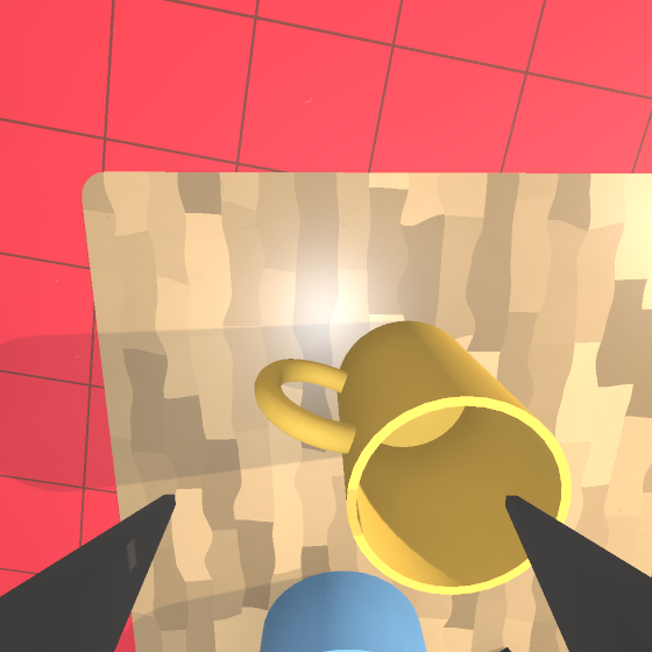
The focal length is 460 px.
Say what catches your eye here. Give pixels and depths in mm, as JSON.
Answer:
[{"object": "mug", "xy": [430, 460], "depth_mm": 221}]

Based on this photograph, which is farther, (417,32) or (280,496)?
(280,496)

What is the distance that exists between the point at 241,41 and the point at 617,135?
0.170m

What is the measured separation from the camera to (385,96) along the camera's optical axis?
0.201 metres

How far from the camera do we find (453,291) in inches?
8.74

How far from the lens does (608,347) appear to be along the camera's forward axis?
22.9 cm

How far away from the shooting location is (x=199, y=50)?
0.645ft

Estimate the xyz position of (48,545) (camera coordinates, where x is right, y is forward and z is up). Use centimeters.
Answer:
(-15.3, 25.4, -12.1)

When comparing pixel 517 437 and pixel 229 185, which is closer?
pixel 517 437

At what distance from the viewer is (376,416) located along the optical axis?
0.145 metres

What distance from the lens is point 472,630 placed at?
27.0 cm

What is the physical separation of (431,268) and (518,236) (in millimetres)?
43

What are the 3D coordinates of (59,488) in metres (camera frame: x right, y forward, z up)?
(-0.142, 0.246, -0.086)

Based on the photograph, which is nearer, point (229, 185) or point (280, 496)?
point (229, 185)

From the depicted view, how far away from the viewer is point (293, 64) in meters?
0.198

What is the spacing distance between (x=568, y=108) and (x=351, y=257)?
115 millimetres

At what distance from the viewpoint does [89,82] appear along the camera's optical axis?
0.199 m

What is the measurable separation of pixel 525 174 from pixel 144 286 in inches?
7.24
